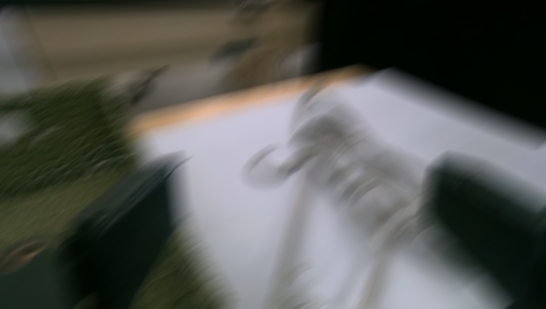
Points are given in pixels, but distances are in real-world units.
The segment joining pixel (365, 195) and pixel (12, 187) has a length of 40.2 centimetres.
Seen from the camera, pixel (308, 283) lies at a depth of 25.4 centimetres.
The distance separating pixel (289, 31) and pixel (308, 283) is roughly 172.8 centimetres.
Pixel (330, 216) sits 32.1 centimetres from the camera.
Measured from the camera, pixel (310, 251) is 28.2 centimetres away.
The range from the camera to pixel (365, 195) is 35.5 centimetres.
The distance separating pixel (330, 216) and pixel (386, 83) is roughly 48.8 centimetres.
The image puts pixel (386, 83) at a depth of 68.5 centimetres.
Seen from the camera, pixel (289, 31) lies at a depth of 173.8 centimetres.
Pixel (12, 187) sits 30.0 centimetres from the camera.
